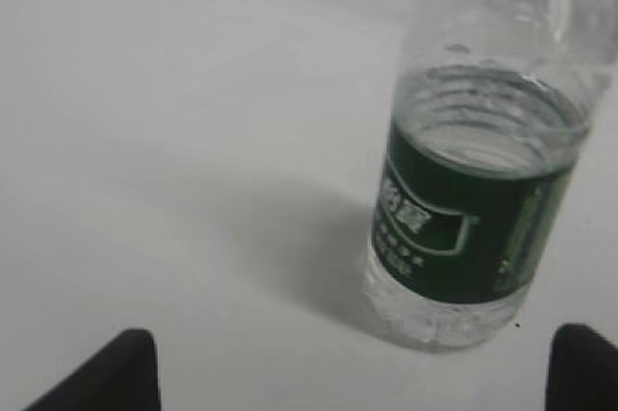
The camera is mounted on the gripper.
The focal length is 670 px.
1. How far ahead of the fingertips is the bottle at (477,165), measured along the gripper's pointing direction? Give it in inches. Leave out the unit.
2.5
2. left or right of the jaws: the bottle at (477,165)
right
